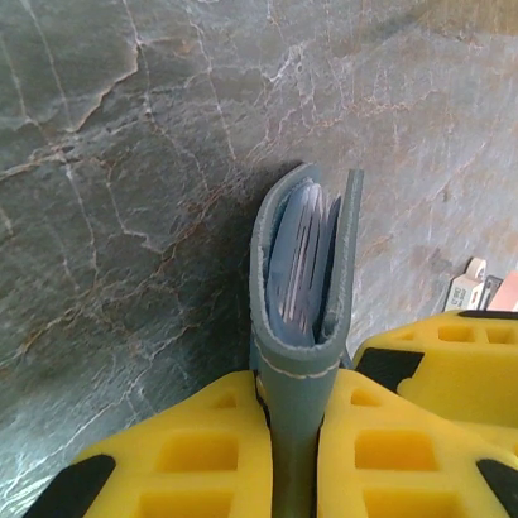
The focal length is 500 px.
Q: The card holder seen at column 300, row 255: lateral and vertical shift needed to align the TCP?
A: Right: 0cm, up: 2cm.
